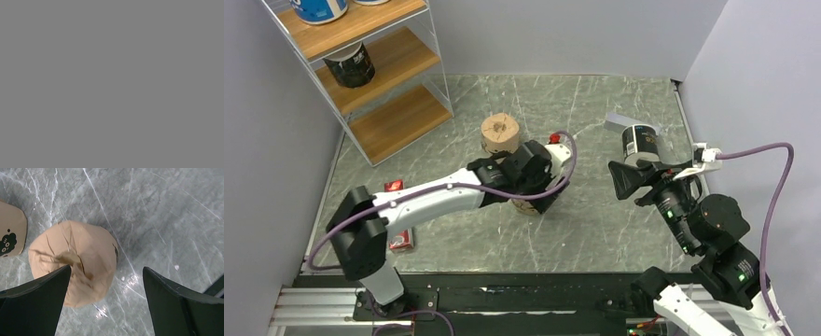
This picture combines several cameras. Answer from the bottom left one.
How far away is the tan-brown paper towel roll at [81, 248] from the hand's fingertips?
a. 0.062 m b. 0.036 m c. 0.021 m
b
